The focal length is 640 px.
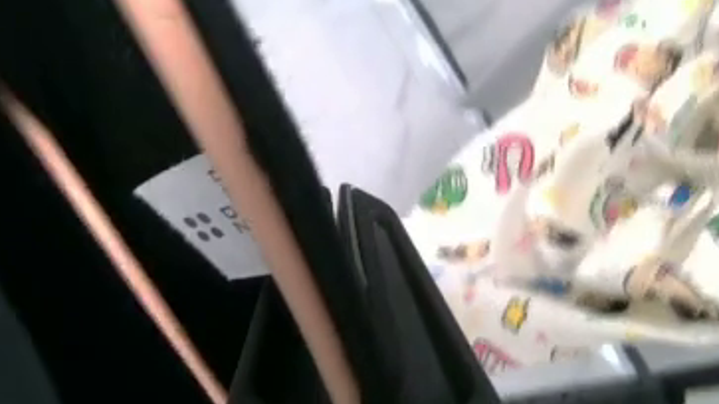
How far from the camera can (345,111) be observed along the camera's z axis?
4.767 ft

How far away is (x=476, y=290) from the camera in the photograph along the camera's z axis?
1.756 feet

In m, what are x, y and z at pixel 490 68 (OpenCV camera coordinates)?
(0.293, -0.305, 1.521)

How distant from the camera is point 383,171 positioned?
1440 millimetres

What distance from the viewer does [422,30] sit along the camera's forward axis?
5.369 feet

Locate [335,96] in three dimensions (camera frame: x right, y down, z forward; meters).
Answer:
(-0.057, -0.238, 1.457)

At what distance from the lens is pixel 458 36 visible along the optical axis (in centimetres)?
161.0

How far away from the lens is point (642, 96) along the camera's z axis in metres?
0.538

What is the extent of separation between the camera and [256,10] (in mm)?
1440

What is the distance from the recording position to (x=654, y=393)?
1.879ft

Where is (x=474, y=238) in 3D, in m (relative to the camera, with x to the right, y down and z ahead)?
(0.097, 0.032, 0.569)

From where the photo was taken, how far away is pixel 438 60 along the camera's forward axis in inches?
64.02
